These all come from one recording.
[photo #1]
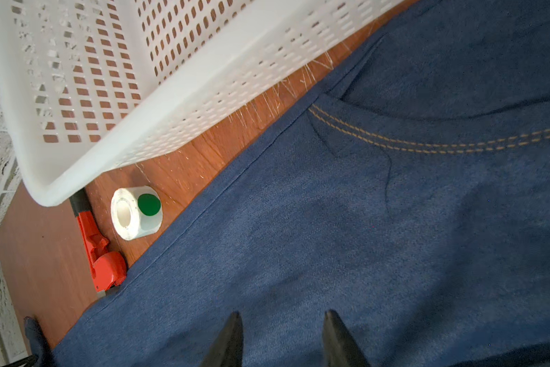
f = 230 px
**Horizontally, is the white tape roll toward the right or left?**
left

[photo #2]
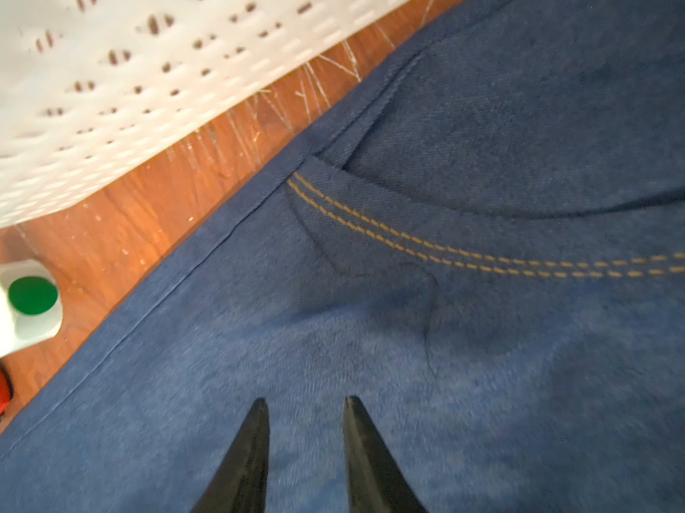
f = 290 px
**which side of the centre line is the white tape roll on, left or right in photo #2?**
left

